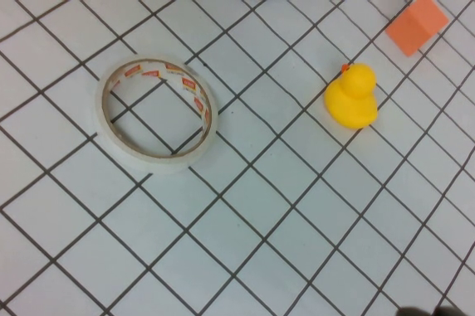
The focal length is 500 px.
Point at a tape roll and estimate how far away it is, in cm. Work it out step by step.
Location: (156, 111)
Opposite edges: (93, 114), (217, 114)
Size in the image = 217 - 93 = 124 px
True size ≈ 9.2 cm
Depth = focal length * true size / size in the image = 500 * 9.2 / 124 = 37.1 cm
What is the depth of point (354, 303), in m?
0.39
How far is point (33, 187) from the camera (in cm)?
33.9
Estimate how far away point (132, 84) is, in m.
0.39
